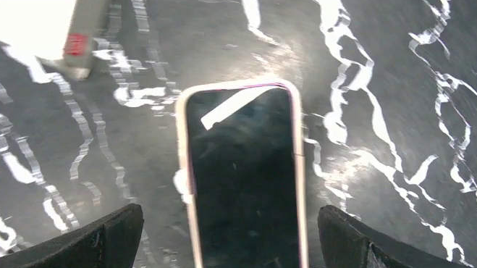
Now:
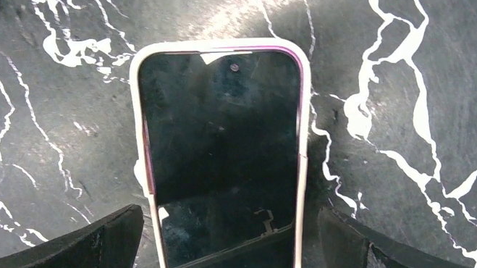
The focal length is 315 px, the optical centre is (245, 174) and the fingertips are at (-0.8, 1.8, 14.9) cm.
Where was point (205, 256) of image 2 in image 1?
[231, 243]
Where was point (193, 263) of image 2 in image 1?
[221, 250]
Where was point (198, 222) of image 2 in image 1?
[225, 215]
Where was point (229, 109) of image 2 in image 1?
[246, 126]
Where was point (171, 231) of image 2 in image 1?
[205, 224]
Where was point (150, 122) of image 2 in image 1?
[192, 139]
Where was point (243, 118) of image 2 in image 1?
[255, 132]
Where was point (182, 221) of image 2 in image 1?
[213, 215]
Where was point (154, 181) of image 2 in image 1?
[195, 184]
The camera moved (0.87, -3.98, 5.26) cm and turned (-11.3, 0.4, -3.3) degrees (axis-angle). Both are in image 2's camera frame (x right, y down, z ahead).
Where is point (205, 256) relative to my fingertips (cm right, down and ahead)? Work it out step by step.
In image 1: (231, 243)
Lens distortion: small
With the camera's turn undone = (231, 243) rotated by (11.3, -0.4, 3.3) degrees = (227, 179)
Shift in y = 179 - 256 = -77 px
Pixels from centre = 179 - 174 = 5 px
Depth = (focal length × move down - pixels from centre × move ahead) / shift = (315 × (-3.98) - 5 × 5.26) / (-77) = (-1253.7 - 26.3) / (-77) = -1280 / (-77) = 16.6 cm
Right of the camera = (x - centre x) × depth / focal length = (205 - 245) × 16.6 / 315 = -2.1 cm
Down from the camera = (y - centre y) × depth / focal length = (256 - 174) × 16.6 / 315 = 4.3 cm
Offset = (right, down, depth) - fingertips = (-2.1, 4.3, 16.6) - (-0.8, 1.8, 14.9) = (-1.3, 2.5, 1.7) cm
Between the fingers? no
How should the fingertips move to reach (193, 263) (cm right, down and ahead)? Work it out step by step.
In image 1: (221, 250)
Lens distortion: small
With the camera's turn undone = (221, 250) rotated by (11.3, -0.4, 3.3) degrees = (217, 185)
Shift in y = 185 - 263 = -78 px
Pixels from centre = 185 - 174 = 11 px
Depth = (focal length × move down - pixels from centre × move ahead) / shift = (315 × (-3.98) - 11 × 5.26) / (-78) = (-1253.7 - 57.86) / (-78) = -1311.56 / (-78) = 16.8 cm
Right of the camera = (x - centre x) × depth / focal length = (193 - 245) × 16.8 / 315 = -2.8 cm
Down from the camera = (y - centre y) × depth / focal length = (263 - 174) × 16.8 / 315 = 4.7 cm
Offset = (right, down, depth) - fingertips = (-2.8, 4.7, 16.8) - (-0.8, 1.8, 14.9) = (-2.0, 2.9, 1.9) cm
Between the fingers? no
